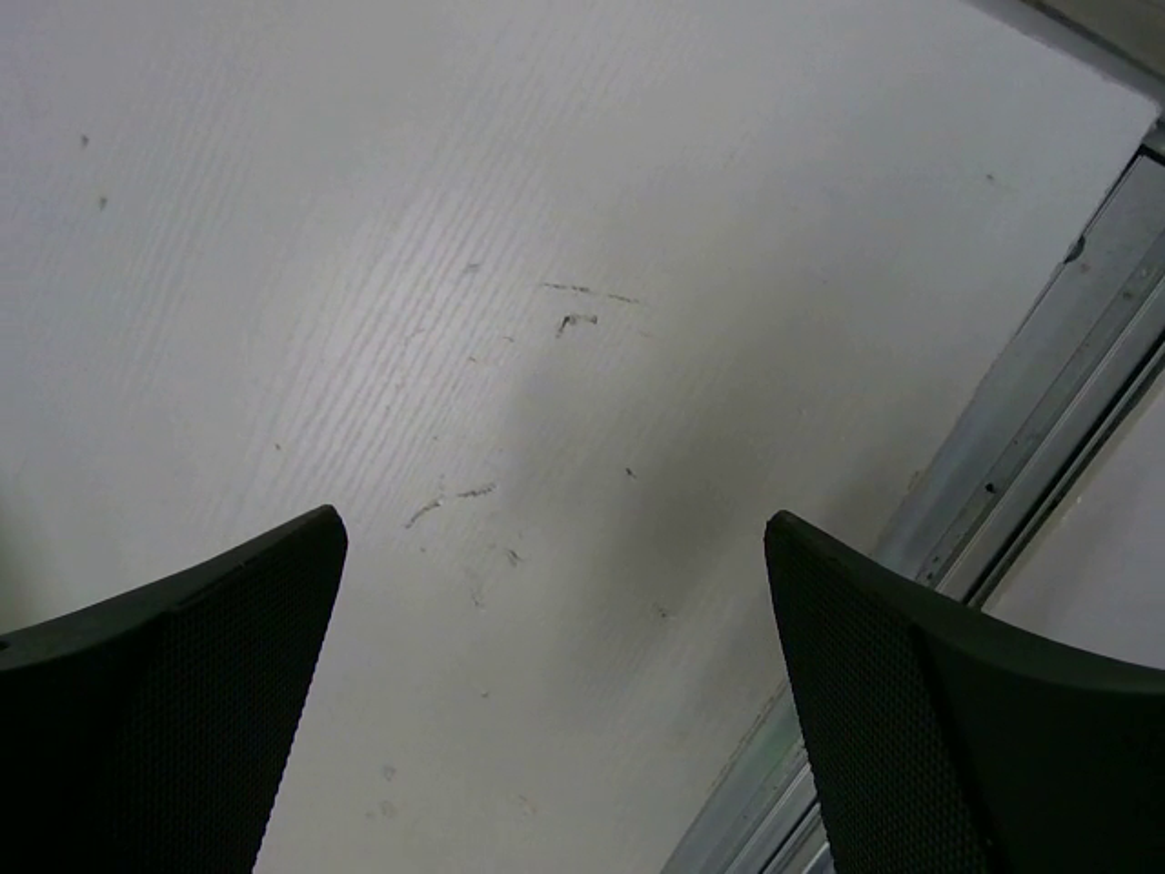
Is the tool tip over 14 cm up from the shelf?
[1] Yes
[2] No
[2]
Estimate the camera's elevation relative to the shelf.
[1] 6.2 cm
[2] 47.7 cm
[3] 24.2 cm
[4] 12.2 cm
[3]
